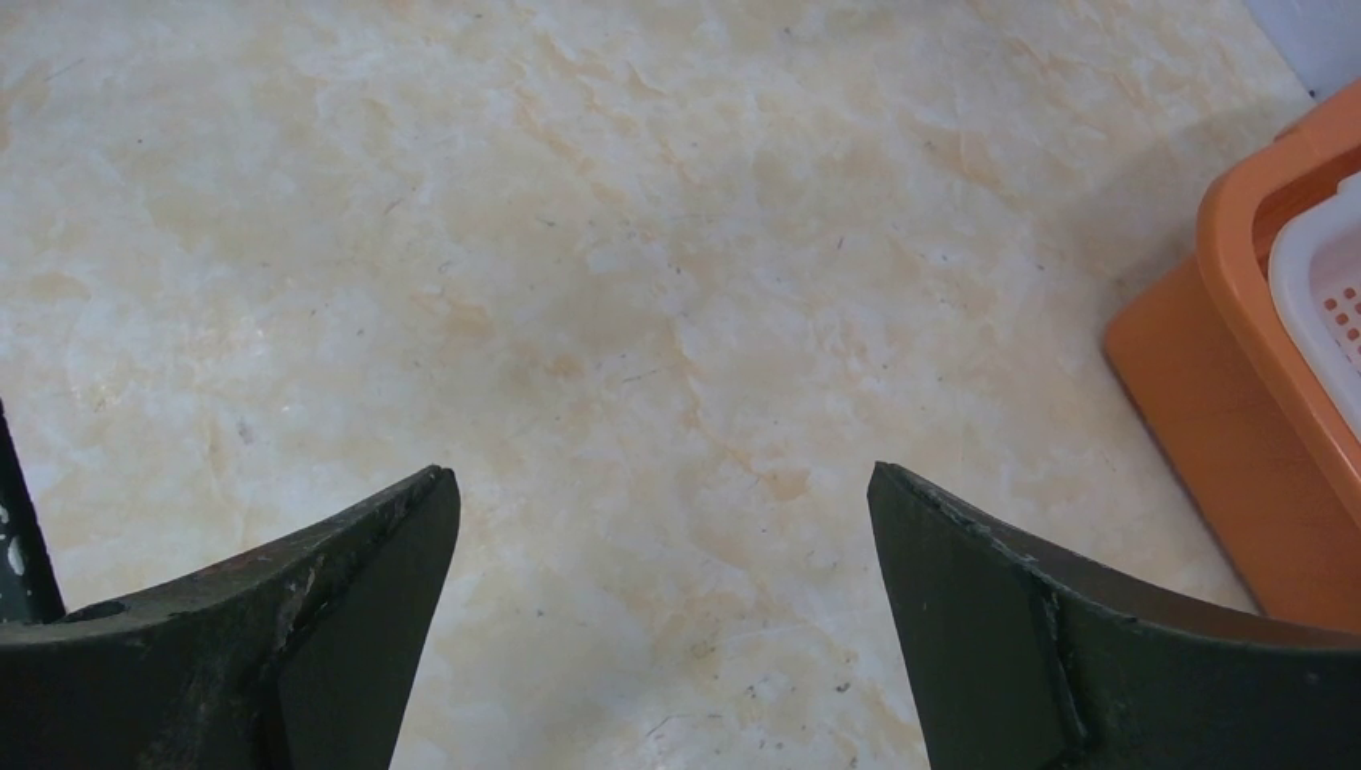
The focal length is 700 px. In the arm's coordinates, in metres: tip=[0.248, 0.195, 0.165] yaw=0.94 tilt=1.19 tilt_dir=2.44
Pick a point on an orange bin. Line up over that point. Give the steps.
Orange bin: at (1249, 429)
Where the gripper would land: (604, 547)
Gap right in the image ≈ 0.255 m
Gap up in the image ≈ 0.045 m
Image right, in the arm's axes = (cos(yaw), sin(yaw)) = (cos(0.94), sin(0.94)) = (0.590, 0.808)
Image up, in the arm's axes = (-sin(yaw), cos(yaw)) = (-0.808, 0.590)
Move = gap right × image right + gap up × image up = 0.255 × (0.590, 0.808) + 0.045 × (-0.808, 0.590) = (0.114, 0.233) m
New position = tip + move = (0.248, 0.195) + (0.114, 0.233) = (0.362, 0.428) m
Distance to move = √(0.114² + 0.233²) = 0.259 m
Lined up before the move (within 0.02 m)? 0.259 ≥ 0.02, so no
